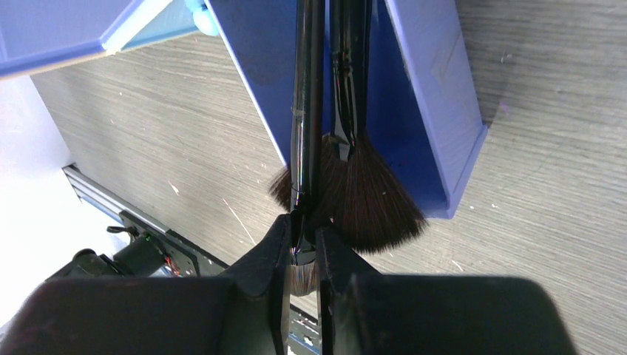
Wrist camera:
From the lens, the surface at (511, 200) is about 0.17 meters away.
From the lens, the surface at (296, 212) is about 0.13 meters away.
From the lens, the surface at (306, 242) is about 0.10 meters away.
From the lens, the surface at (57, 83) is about 0.45 meters away.
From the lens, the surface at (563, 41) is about 0.13 meters away.
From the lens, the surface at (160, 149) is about 0.38 meters away.
